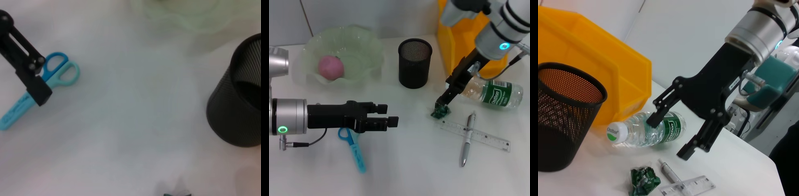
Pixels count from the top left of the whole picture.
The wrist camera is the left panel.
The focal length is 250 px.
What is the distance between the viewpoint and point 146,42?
13.24 inches

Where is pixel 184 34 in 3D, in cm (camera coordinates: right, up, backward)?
(7.0, 8.7, -33.7)

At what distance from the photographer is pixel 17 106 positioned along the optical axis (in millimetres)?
305

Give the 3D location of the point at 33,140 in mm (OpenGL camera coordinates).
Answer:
(-119, -49, -296)

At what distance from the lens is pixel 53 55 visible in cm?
33.2

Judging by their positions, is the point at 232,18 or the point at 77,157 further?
the point at 232,18

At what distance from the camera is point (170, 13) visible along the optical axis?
1.142 feet

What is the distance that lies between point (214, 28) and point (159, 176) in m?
0.207

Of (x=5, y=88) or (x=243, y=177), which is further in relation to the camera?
(x=5, y=88)

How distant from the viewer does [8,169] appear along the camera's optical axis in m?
0.285

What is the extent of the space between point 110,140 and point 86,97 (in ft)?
0.213

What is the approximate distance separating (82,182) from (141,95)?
0.121 metres

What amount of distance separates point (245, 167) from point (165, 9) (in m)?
0.229

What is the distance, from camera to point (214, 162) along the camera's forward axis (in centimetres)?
27.5

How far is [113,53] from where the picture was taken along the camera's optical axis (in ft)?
1.093

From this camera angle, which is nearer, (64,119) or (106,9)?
(64,119)

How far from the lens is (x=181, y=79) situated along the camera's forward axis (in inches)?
12.33
